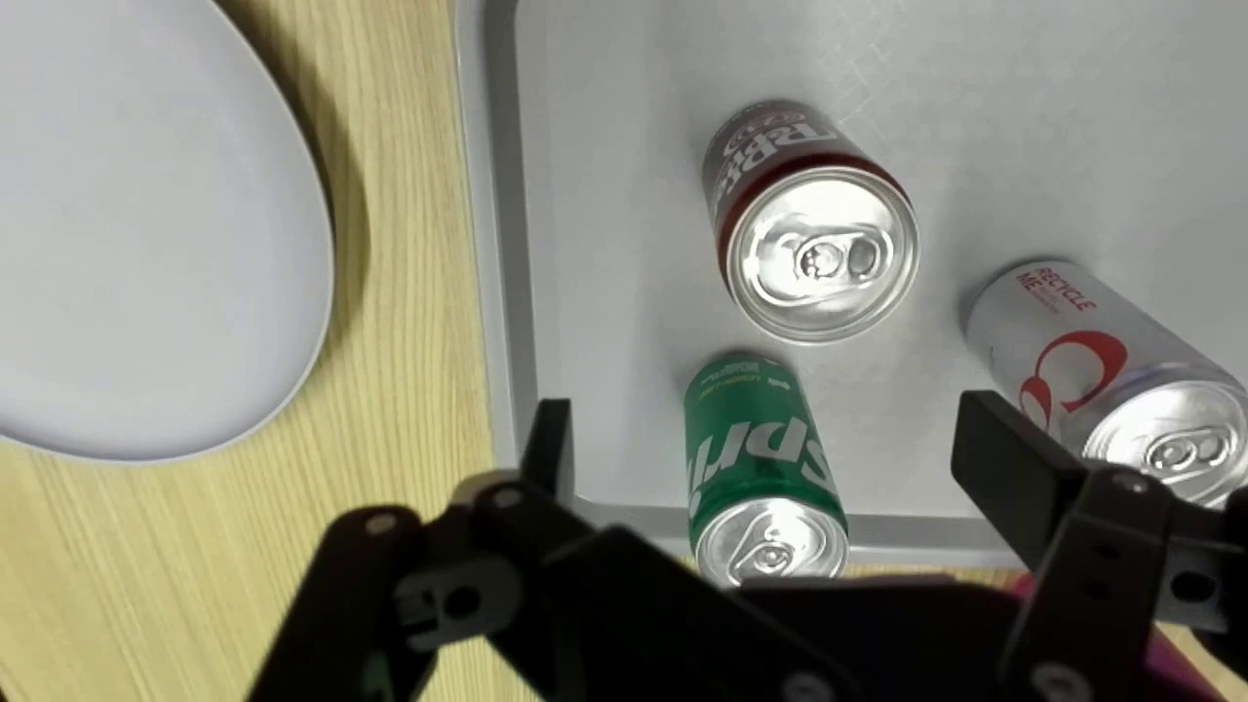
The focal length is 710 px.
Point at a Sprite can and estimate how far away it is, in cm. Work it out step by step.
Pixel: (765, 473)
Edges: (687, 473), (826, 460)
Apparent size = sqrt((826 - 687)**2 + (473 - 460)**2) = 140 px
Physical size ~ 5.2 cm
Depth = focal length * physical size / apparent size = 710 * 5.2 / 140 = 26.4 cm
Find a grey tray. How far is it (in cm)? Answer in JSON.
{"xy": [624, 195], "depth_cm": 30.1}
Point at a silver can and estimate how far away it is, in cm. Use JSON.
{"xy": [1102, 360], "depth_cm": 23.5}
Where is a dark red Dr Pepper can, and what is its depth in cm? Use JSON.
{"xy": [809, 219], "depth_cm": 20.2}
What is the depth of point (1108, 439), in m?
0.225
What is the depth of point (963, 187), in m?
0.293
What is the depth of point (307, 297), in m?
0.324
